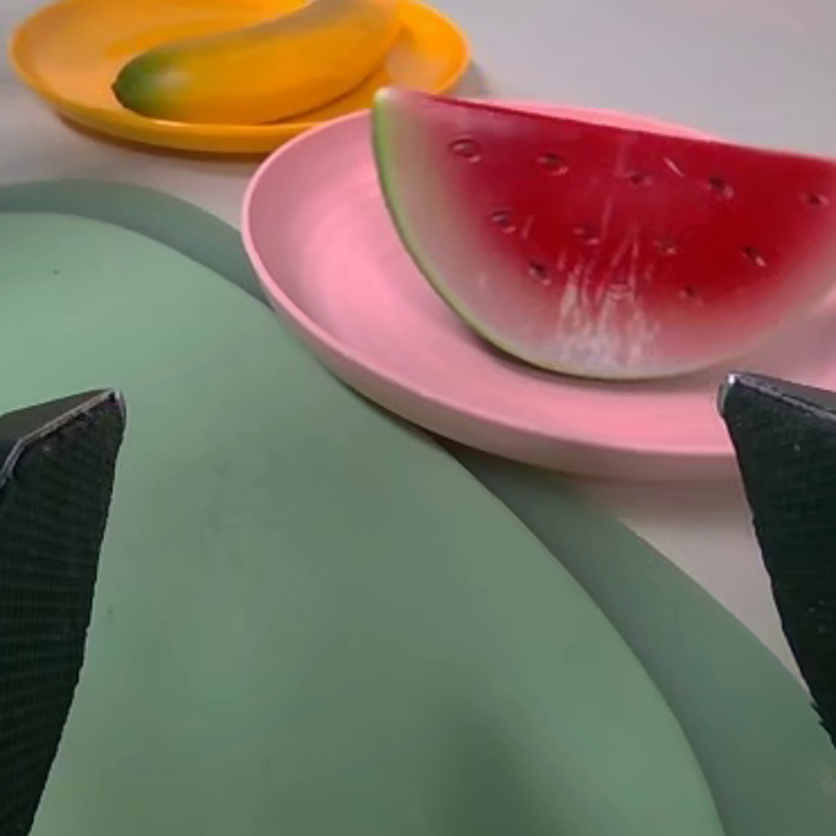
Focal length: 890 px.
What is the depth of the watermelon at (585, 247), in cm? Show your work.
Physical size: about 11.4 cm
Endpoints: (392, 215), (830, 288)
Size in the image = sqrt((830 - 392)^2 + (288 - 215)^2) = 444 px
Distance from the camera = focal length * physical size / size in the image = 890 * 11.4 / 444 = 22.9 cm
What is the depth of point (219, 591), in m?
0.19
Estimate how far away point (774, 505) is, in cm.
9.2
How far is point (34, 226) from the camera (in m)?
0.29
